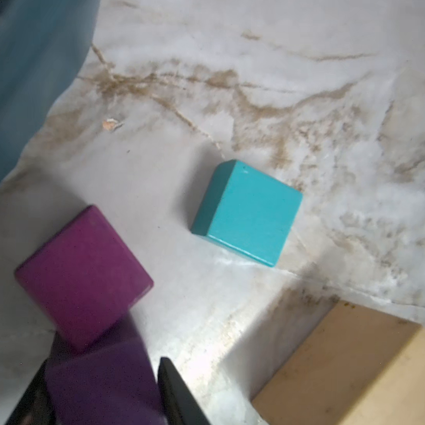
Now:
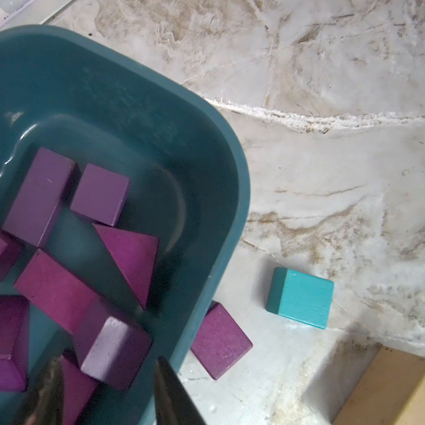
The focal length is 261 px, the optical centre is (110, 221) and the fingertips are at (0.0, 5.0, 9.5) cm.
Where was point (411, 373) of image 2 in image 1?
[384, 341]
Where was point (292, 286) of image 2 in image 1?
[238, 191]
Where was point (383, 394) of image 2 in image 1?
[336, 369]
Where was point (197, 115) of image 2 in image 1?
out of view
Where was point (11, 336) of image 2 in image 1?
out of view
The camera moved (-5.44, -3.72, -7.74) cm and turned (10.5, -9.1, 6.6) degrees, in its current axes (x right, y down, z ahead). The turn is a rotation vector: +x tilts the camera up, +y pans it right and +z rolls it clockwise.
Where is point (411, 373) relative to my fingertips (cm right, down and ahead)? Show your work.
Same point in image 1: (384, 341)
Lens distortion: small
With the camera's turn undone = (384, 341) rotated by (-10.5, 9.1, -6.6) degrees = (555, 395)
Shift in x = 555 - 411 = 144 px
Pixels from centre = 555 - 110 = 445 px
Depth = (focal length * move right - pixels from centre * move ahead) / shift = (261 * (-5.44) - 445 * (-7.74)) / 144 = (-1419.84 - (-3444.3)) / 144 = 2024.46 / 144 = 14.1 cm
Right of the camera ≈ 16.3 cm
Down from the camera ≈ 7.7 cm
From the fingertips = (right, down, depth) - fingertips = (16.3, 7.7, 14.1) - (0.0, 5.0, 9.5) = (16.3, 2.7, 4.6) cm
Between the fingers? no
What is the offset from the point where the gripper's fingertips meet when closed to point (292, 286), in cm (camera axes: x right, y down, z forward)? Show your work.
Same point in image 1: (238, 191)
Lens distortion: small, but non-square pixels can throw off triangulation
Depth by eye ≈ 16.1 cm
Right of the camera ≈ 11.3 cm
Down from the camera ≈ 3.7 cm
From the fingertips = (right, down, depth) - fingertips = (11.3, 3.7, 16.1) - (0.0, 5.0, 9.5) = (11.3, -1.3, 6.6) cm
Between the fingers? no
